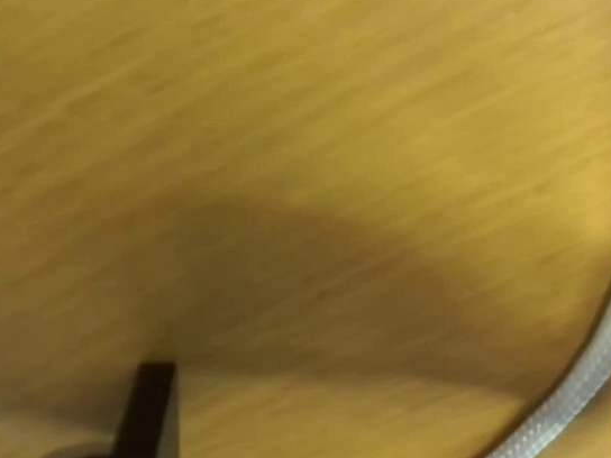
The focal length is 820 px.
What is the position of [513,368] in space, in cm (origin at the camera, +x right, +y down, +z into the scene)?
(4.2, 2.9, 16.9)

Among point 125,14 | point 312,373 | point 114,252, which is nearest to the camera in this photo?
point 125,14

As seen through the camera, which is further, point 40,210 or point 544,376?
point 544,376

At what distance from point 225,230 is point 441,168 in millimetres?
38

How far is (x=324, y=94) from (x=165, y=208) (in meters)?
0.032

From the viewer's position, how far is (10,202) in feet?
0.428

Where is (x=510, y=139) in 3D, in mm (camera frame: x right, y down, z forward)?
(33, -15, 139)

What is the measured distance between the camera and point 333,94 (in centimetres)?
12.9

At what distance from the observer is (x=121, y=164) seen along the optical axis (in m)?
0.130

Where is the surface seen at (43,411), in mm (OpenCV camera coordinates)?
(-51, 36, 156)

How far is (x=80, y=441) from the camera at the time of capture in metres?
0.162

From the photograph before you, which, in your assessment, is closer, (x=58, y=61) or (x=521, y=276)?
(x=58, y=61)

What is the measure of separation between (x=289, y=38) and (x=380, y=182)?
0.098 ft

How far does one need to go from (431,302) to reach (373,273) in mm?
14

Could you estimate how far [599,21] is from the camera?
130mm

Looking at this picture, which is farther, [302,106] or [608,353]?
[608,353]

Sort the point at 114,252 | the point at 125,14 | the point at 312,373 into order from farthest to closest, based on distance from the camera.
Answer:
the point at 312,373
the point at 114,252
the point at 125,14

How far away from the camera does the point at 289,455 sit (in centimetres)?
17.3

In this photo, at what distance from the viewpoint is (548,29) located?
0.423ft

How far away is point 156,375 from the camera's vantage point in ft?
0.473

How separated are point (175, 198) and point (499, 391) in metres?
0.082

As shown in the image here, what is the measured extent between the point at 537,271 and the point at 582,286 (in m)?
0.011

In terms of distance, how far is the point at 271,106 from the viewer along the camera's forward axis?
0.422ft
